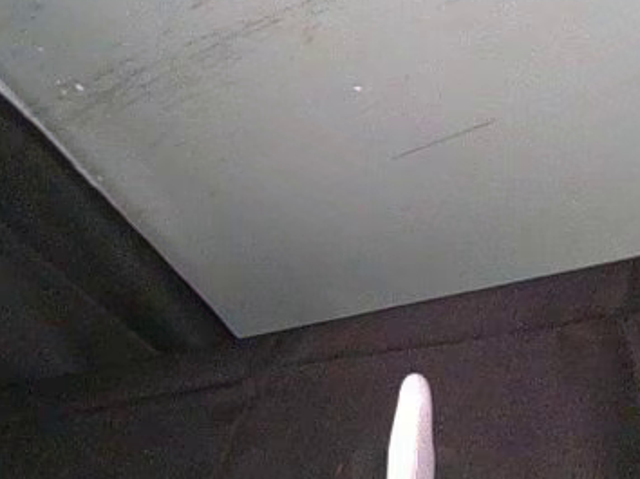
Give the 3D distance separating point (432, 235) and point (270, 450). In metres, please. about 0.437 metres
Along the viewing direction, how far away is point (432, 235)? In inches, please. about 32.7 inches
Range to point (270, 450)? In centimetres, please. about 44.9 centimetres
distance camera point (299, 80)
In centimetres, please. about 74.3 centimetres
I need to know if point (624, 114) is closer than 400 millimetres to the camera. nope
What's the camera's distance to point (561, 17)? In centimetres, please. about 60.7 centimetres
